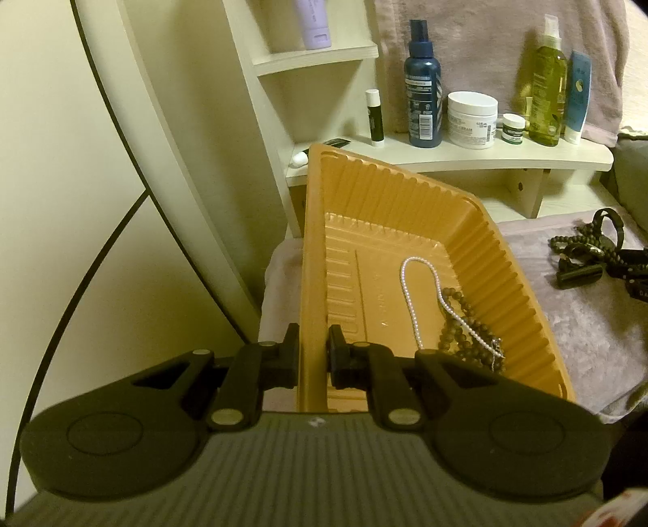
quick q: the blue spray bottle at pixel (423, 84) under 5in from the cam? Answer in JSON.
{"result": false}
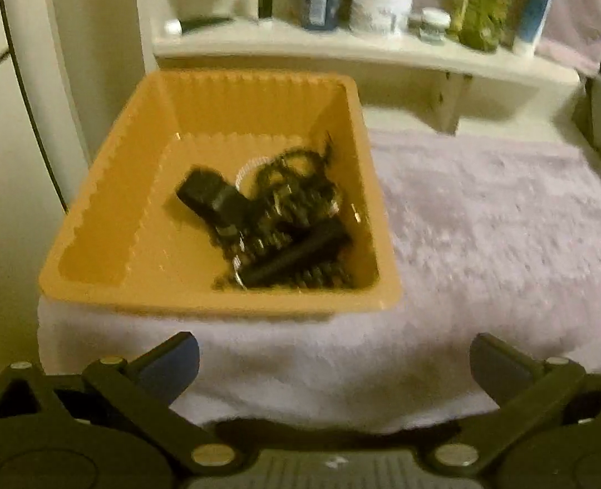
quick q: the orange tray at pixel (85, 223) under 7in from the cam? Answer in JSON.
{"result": false}
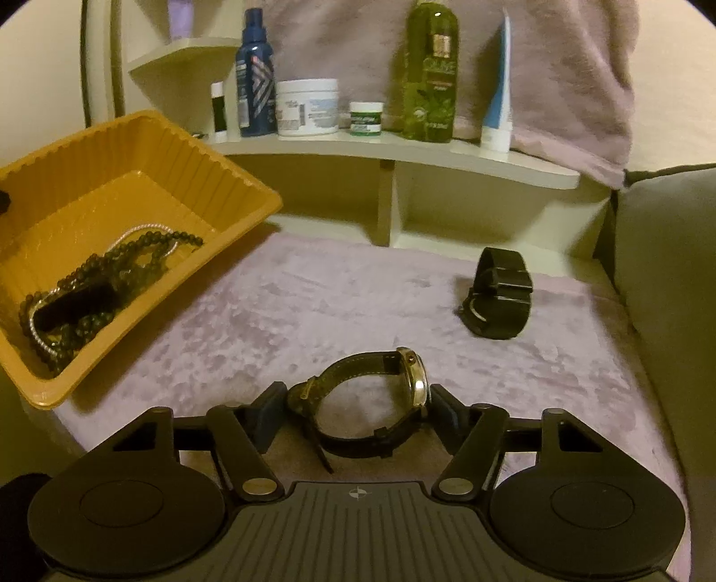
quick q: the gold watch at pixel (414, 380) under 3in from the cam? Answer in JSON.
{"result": false}
